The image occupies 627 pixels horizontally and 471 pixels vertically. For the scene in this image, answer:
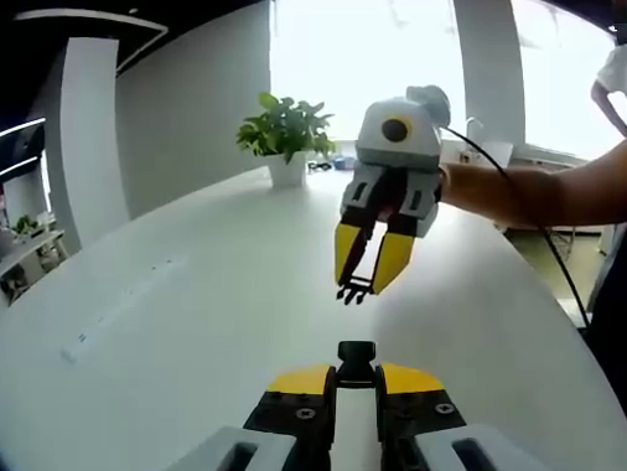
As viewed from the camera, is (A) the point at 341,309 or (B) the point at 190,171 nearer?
(A) the point at 341,309

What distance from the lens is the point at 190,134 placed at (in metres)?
2.34

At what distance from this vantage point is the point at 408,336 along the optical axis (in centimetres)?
21.5

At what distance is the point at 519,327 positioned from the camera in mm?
185

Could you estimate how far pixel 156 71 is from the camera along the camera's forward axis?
212.5 cm

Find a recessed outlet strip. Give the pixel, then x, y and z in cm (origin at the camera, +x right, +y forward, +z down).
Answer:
[127, 308], at (-27.7, 30.3, 10.1)

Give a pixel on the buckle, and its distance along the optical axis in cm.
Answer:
(356, 357), 11.9 cm

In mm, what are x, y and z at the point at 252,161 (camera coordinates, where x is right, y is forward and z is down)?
(-597, 2403, -699)

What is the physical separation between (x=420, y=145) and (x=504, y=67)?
246.7 cm

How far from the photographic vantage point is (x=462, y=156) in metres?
1.86

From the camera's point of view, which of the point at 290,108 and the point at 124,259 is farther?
the point at 290,108

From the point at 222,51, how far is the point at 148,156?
1354 mm

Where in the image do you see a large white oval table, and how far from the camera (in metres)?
[176, 341], 0.240 metres

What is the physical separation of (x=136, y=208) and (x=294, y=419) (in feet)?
10.08

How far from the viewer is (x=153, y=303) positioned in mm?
312

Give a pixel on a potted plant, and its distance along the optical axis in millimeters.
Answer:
(285,136), 855 millimeters

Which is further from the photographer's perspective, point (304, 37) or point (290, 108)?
point (304, 37)

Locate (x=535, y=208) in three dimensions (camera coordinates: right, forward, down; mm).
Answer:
(299, 261, -40)

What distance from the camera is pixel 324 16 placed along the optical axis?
186.9cm

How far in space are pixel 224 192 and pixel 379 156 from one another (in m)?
0.88

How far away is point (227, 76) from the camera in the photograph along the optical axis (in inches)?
84.05
